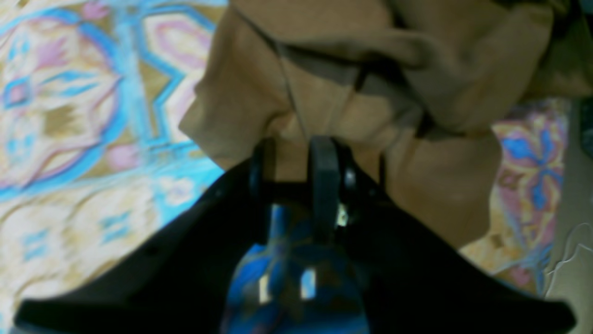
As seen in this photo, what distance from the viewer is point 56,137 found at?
4.15 inches

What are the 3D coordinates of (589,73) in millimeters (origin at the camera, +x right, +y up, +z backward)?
(176, 58, -149)

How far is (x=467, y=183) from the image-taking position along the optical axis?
0.426 feet

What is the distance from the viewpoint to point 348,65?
13.0 cm

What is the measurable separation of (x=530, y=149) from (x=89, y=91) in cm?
24.3

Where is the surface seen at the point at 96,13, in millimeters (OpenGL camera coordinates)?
(-99, 75, -120)

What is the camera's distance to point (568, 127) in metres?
0.17

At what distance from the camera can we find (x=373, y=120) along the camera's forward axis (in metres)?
0.13

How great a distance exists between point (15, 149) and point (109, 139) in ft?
0.11

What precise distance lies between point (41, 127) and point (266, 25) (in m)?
0.11

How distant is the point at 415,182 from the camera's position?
12.7 cm

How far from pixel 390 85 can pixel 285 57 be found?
57mm

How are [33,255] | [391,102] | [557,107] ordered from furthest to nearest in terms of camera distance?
[557,107], [391,102], [33,255]

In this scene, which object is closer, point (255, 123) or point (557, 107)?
point (255, 123)

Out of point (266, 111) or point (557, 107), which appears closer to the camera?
point (266, 111)

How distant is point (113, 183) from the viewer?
108mm

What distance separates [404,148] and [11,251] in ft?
0.56

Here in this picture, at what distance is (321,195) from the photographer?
88 millimetres

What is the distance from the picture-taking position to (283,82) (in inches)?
4.98

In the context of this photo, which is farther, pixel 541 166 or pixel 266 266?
pixel 541 166

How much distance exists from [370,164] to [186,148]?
0.292 ft

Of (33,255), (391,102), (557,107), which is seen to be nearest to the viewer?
(33,255)

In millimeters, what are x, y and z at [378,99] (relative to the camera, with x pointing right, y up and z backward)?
(40, 36, -131)
